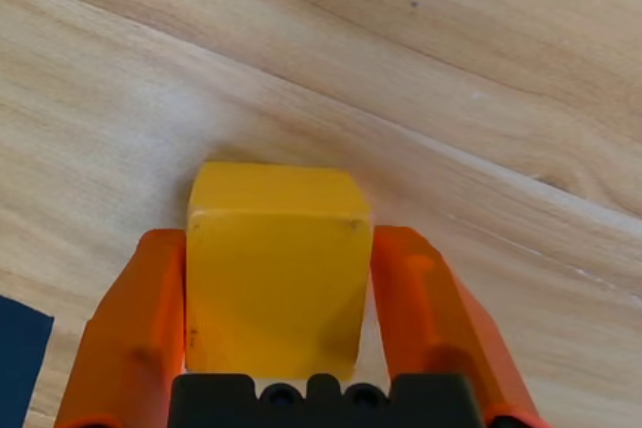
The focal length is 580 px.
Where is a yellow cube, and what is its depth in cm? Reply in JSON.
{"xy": [278, 233], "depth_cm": 12.5}
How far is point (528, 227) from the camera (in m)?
0.159
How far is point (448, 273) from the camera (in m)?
0.120
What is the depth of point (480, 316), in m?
0.110
